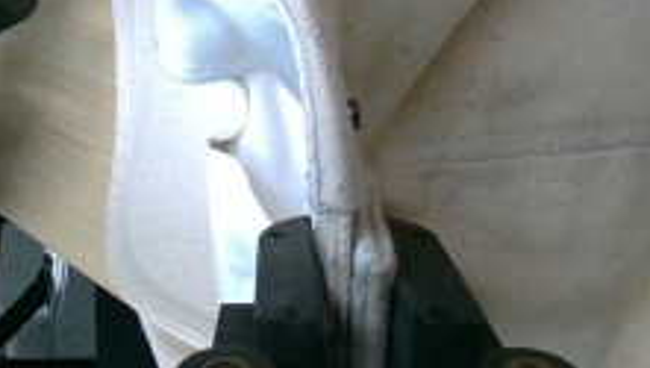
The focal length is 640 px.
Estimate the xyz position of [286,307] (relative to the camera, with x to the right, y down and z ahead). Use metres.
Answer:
(-0.005, 0.015, 0.079)

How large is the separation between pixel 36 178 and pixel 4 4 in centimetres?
11.5

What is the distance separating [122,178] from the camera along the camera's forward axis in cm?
30.0

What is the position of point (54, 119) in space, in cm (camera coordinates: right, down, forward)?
(-15.5, -3.7, 36.1)

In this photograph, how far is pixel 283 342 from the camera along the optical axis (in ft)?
0.250

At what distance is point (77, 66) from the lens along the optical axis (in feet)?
1.135

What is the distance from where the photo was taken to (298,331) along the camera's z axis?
76mm

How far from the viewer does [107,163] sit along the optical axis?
33.2cm

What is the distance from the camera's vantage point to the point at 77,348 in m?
1.294

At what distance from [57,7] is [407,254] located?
1.078 feet

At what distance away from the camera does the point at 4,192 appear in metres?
0.398

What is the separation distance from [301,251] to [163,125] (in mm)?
204

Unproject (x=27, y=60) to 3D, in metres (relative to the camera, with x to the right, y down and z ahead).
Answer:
(-0.177, -0.074, 0.376)

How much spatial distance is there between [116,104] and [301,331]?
0.277m

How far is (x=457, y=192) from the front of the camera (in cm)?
13.5

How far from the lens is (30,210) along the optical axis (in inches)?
14.91
